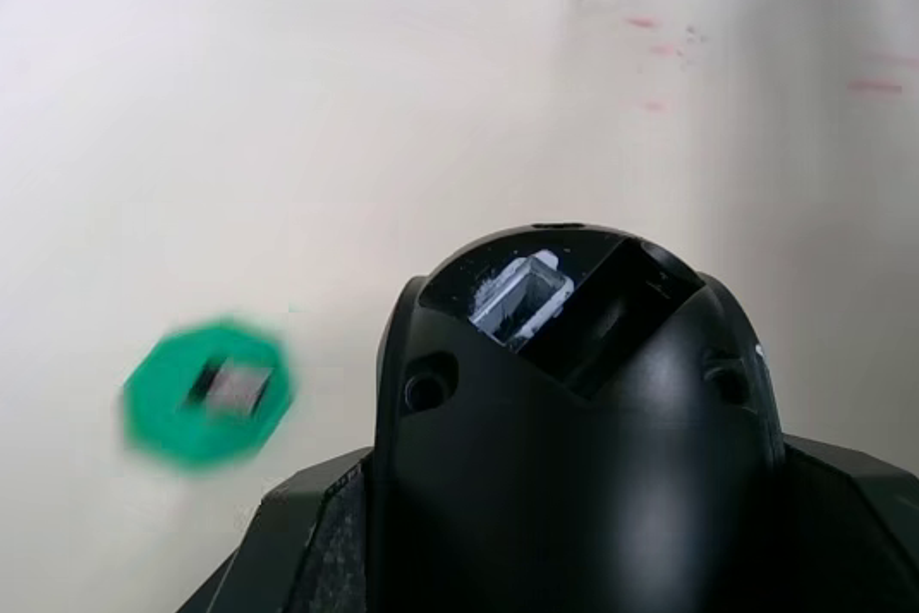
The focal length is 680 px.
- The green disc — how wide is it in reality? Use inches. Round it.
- 2 inches
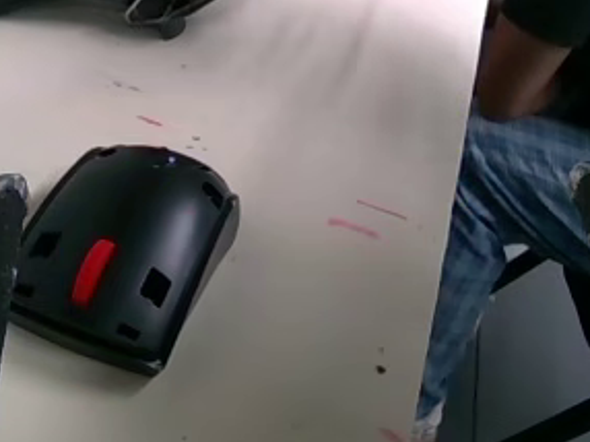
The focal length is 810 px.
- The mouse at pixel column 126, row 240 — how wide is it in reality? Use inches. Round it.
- 2 inches
